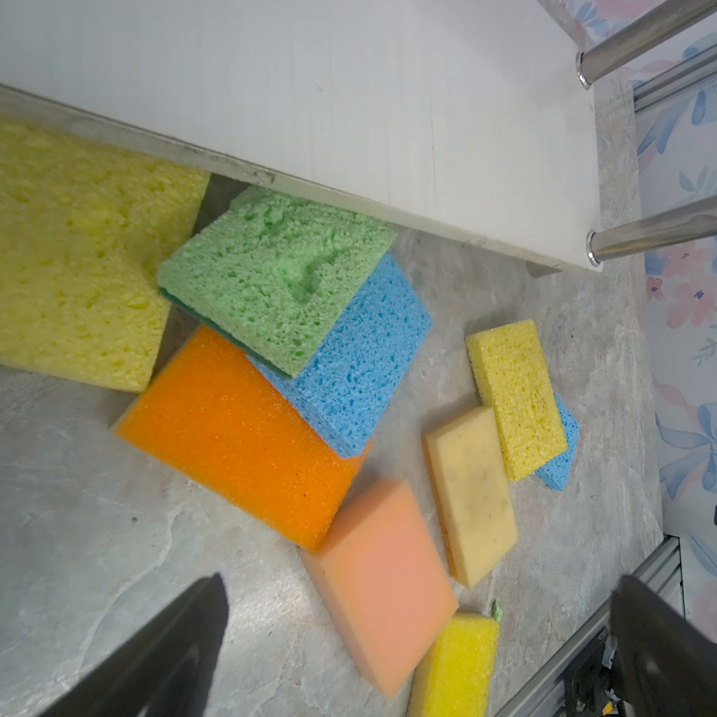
With respect to the fingers, the orange sponge at (209, 419) is located on the left.
With respect to the fingers, the pale yellow sponge at (504, 352) is located on the right.
With respect to the fingers, the blue sponge at (340, 392) is located on the left.
To be level with the blue sponge at (340, 392), the gripper must still advance 5.1 inches.
Along the gripper's pointing direction, the orange sponge at (209, 419) lies ahead of the fingertips by 3.9 inches.
The distance between the lens and the pale yellow sponge at (504, 352) is 13.9 inches.
